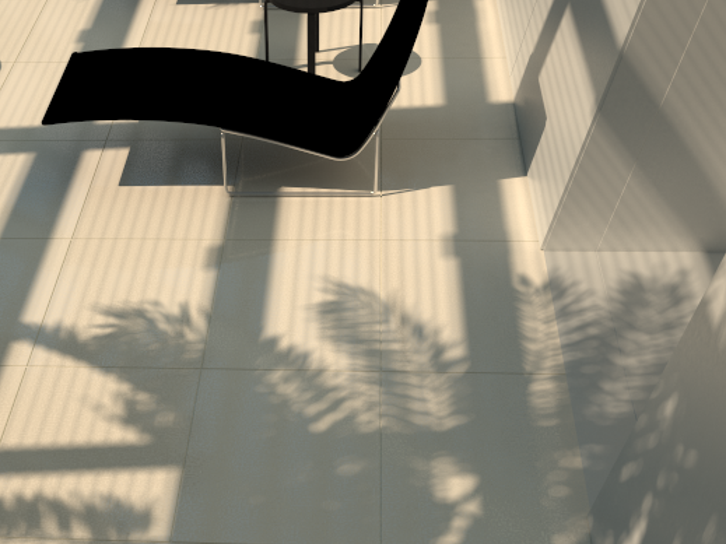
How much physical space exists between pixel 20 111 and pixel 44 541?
155 inches

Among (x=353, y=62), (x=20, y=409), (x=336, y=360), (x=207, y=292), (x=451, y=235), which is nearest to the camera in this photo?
(x=20, y=409)

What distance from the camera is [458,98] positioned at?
7960mm

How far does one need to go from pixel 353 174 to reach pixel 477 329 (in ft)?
5.32

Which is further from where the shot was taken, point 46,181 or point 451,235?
point 46,181

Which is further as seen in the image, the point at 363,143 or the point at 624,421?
the point at 363,143

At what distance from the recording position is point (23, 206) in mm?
6831

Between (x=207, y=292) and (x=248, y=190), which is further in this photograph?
(x=248, y=190)

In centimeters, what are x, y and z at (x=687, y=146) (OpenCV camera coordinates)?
(151, -56, 616)

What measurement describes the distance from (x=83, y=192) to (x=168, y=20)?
246 centimetres

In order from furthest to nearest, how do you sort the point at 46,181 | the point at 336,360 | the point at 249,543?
1. the point at 46,181
2. the point at 336,360
3. the point at 249,543

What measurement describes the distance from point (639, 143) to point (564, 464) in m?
1.81

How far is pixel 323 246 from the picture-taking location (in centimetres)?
649

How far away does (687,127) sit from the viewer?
6.12 meters

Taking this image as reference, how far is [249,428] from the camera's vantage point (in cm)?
523

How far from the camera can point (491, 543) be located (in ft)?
15.3

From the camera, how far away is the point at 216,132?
7.59 m

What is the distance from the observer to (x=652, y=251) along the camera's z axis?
647cm

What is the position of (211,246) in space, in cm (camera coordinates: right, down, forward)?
(-79, -13, 648)

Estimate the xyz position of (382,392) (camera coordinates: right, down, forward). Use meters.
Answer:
(0.09, 0.53, 5.46)

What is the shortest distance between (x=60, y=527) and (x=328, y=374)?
1.47 metres

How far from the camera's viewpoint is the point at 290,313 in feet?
19.6

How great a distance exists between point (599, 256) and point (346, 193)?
1415 millimetres
